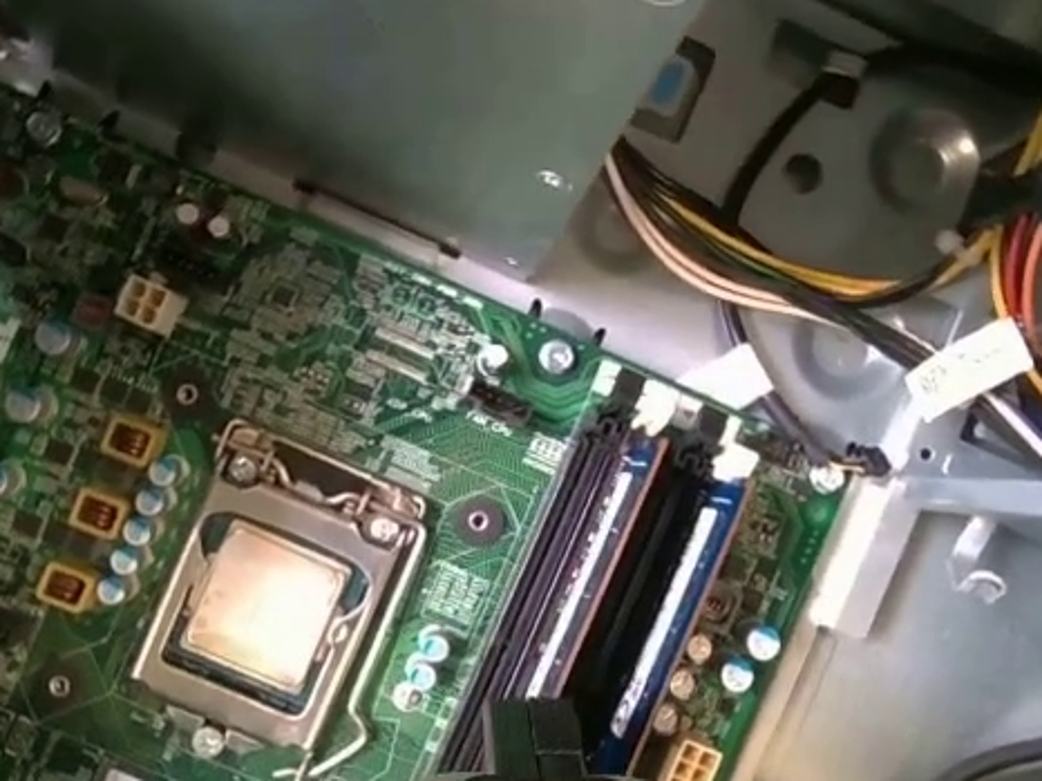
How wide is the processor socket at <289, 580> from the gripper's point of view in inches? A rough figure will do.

approximately 2 in

